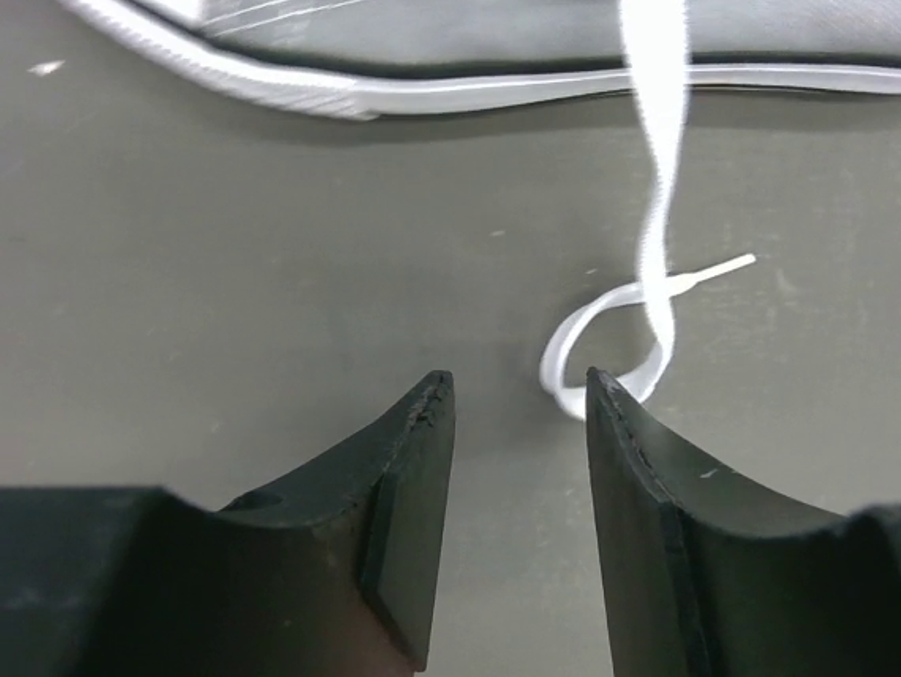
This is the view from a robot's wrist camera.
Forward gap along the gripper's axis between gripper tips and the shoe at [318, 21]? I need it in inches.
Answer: 2.0 in.
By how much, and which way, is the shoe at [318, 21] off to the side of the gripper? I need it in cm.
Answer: 4.4 cm left.
